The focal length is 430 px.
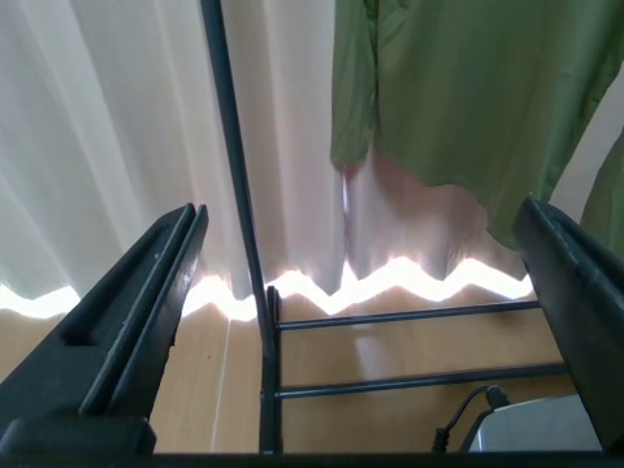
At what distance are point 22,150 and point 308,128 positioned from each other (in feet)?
1.729

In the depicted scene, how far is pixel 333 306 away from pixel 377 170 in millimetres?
358

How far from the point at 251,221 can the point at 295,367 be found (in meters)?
0.377

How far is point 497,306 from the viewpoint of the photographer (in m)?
0.956

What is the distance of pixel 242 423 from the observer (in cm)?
81.9

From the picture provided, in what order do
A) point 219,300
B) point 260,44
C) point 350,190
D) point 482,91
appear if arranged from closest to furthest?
point 482,91
point 260,44
point 350,190
point 219,300

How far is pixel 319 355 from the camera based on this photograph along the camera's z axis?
910 mm

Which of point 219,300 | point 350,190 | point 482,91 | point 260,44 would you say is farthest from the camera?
point 219,300

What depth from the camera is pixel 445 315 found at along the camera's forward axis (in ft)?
3.128

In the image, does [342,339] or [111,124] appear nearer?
[111,124]

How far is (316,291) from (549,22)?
0.740 meters

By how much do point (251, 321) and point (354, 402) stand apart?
1.007ft

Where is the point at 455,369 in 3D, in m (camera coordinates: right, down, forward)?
(0.294, 0.278, 0.858)

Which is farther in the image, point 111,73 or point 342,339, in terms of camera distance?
point 342,339

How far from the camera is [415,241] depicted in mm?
959

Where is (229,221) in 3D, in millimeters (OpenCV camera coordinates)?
(-169, -26, 883)

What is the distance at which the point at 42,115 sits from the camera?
29.93 inches

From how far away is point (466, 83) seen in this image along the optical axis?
0.535m

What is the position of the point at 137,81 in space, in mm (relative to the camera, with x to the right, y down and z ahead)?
(-289, -253, 711)

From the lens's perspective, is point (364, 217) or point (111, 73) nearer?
point (111, 73)

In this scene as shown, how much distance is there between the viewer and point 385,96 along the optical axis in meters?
0.635

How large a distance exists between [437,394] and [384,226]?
358 millimetres

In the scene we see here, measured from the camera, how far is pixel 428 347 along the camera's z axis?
0.901 m
